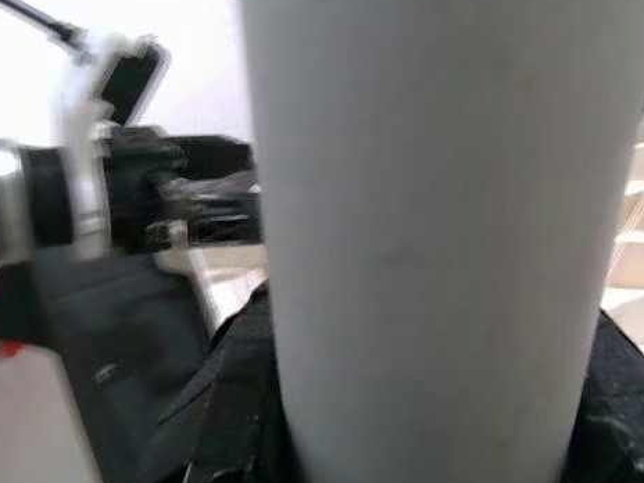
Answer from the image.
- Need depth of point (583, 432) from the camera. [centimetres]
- 6.1 cm.
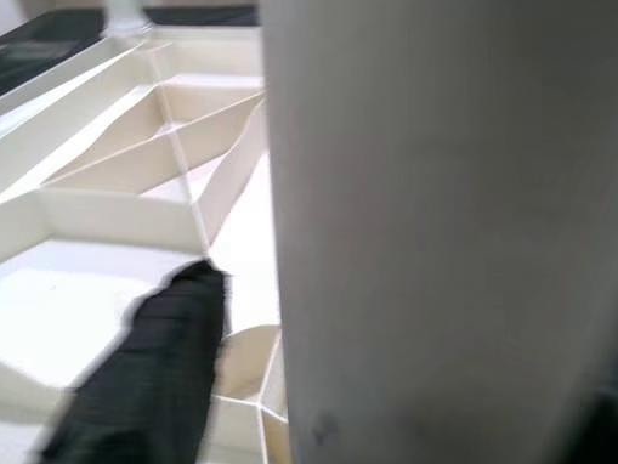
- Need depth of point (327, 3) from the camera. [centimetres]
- 3.7 cm.
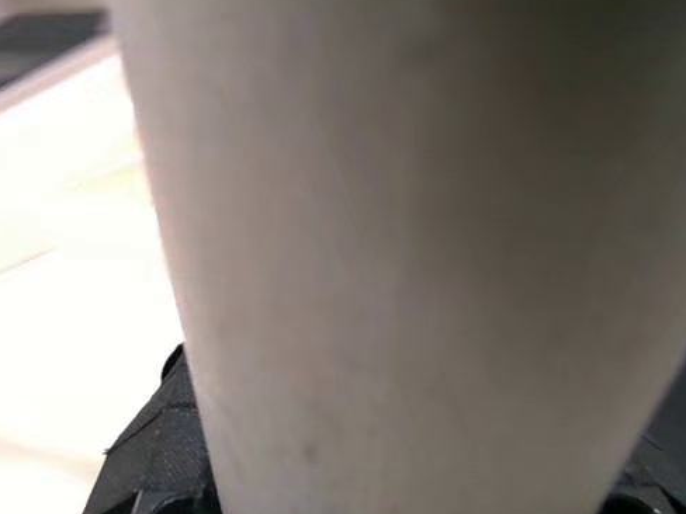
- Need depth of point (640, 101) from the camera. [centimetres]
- 3.9 cm.
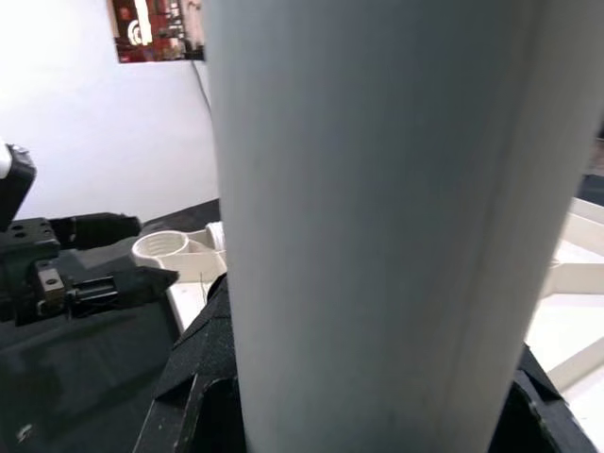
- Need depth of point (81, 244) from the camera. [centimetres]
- 31.5 cm.
